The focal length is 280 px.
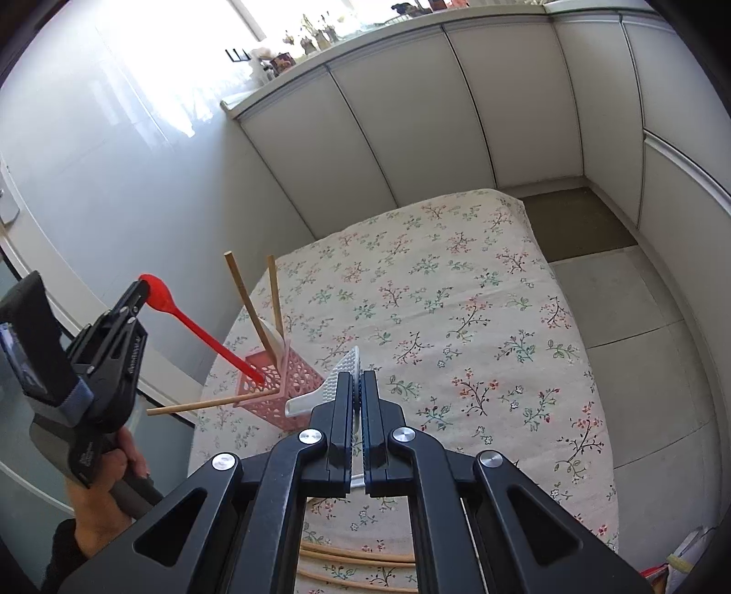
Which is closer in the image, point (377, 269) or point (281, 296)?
point (377, 269)

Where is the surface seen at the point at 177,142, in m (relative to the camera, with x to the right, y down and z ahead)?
(-0.532, -0.494, 0.595)

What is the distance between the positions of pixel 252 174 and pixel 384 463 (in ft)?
3.505

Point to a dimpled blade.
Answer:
(342, 366)

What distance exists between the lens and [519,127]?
2.302ft

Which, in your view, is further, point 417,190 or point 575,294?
point 417,190

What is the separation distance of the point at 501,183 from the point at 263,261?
92.4 cm

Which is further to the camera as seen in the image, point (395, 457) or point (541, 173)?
point (541, 173)

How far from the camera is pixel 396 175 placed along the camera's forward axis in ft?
3.127

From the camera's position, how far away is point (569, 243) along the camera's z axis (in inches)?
27.98

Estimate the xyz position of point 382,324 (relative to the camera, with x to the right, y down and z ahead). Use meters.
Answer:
(0.038, 0.023, 0.423)

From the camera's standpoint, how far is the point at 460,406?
0.285 m

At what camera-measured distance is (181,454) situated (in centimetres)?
40.6

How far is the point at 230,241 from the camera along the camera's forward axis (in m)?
0.783

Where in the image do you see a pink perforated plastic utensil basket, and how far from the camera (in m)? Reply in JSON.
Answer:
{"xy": [292, 389], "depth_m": 0.303}

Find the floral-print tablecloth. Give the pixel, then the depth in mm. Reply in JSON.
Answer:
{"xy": [457, 292], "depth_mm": 394}

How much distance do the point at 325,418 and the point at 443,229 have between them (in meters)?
0.478

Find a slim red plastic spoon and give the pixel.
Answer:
(197, 327)

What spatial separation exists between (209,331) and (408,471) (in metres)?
0.719

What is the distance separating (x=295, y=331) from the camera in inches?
19.78

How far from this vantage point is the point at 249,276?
2.764 feet
